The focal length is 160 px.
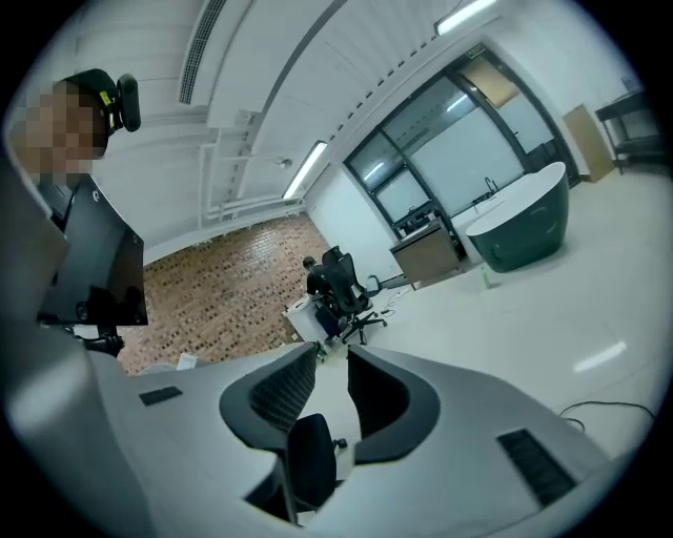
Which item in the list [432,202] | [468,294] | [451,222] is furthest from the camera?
[432,202]

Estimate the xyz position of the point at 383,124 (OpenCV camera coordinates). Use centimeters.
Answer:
(86.9, -245.0, 212.3)

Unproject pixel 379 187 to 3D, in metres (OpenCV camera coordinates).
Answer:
(0.856, -1.464, 2.700)

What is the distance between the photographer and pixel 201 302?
67.84 inches

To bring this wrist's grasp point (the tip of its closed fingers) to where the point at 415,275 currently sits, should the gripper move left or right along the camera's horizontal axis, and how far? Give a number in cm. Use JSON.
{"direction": "right", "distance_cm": 117.0}

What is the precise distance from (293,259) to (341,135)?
7.760ft

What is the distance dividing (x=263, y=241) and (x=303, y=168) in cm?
138.0

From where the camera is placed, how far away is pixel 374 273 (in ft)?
10.559

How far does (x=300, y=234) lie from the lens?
10.577 ft

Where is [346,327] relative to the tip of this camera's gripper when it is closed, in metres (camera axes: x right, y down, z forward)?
(0.214, 0.868, 2.203)

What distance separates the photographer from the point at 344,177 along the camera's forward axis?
2.681m

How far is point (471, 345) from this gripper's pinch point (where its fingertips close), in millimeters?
1305

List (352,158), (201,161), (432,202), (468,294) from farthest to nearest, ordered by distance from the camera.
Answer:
1. (352,158)
2. (432,202)
3. (468,294)
4. (201,161)

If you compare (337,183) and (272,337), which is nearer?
(272,337)

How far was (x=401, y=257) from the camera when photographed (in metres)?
2.098

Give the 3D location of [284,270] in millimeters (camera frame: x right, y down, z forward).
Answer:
(-839, 69, 2688)

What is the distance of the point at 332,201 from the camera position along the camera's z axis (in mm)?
3058

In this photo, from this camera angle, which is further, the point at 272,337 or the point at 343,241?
the point at 343,241

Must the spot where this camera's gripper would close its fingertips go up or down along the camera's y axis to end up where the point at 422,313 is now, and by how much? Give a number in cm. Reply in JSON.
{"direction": "down", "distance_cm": 46.6}

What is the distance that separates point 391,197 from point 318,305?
2268 mm

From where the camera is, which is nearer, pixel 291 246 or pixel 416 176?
pixel 416 176

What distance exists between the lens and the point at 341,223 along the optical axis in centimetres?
318.6

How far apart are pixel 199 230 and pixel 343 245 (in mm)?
2649

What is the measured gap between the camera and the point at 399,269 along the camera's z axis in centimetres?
284.0

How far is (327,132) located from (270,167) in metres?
1.096

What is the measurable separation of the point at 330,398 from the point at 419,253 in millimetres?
1933

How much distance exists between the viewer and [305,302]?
2.204 m
